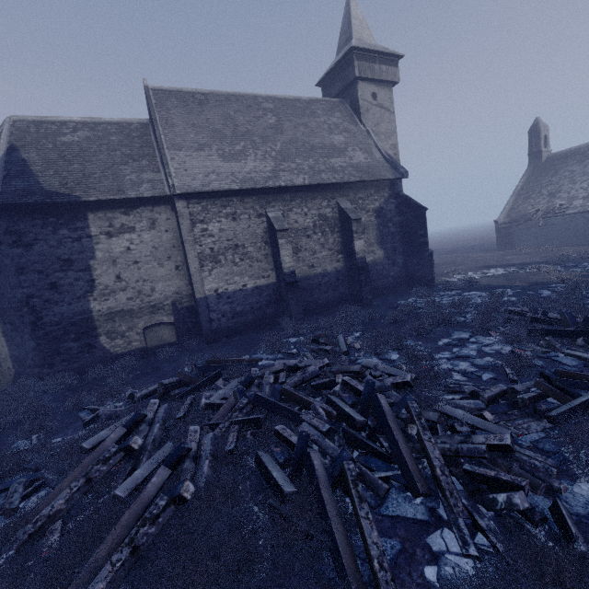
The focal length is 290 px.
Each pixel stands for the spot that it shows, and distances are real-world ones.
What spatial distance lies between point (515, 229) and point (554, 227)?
3.22 meters

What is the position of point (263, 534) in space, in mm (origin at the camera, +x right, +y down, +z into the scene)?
(-400, 3113, 3824)

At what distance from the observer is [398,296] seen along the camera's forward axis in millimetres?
17391

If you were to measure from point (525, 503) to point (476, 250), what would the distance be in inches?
1508

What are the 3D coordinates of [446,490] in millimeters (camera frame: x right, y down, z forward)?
(2014, 2586, 3895)

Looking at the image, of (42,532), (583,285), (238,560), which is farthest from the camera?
(583,285)

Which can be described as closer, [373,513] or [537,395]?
[373,513]

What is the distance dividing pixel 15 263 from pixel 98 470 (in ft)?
34.5

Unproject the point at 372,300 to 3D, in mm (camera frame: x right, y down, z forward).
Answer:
(4320, 332, 16359)

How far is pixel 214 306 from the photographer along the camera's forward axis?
13.9 meters

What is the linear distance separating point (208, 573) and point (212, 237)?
12.2 metres

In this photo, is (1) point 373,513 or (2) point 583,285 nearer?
(1) point 373,513

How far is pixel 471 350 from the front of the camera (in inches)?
328

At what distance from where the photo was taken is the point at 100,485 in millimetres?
5250

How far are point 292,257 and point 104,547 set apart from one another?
11966 mm

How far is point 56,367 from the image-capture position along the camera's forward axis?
12.0m

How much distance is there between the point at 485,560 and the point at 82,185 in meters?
15.7

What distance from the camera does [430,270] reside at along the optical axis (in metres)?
18.1

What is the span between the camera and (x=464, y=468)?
13.4 feet

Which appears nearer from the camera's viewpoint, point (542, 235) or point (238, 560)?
point (238, 560)

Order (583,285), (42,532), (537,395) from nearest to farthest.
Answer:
(42,532) → (537,395) → (583,285)

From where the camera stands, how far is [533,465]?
4176 millimetres

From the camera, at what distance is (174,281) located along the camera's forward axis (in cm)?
1379
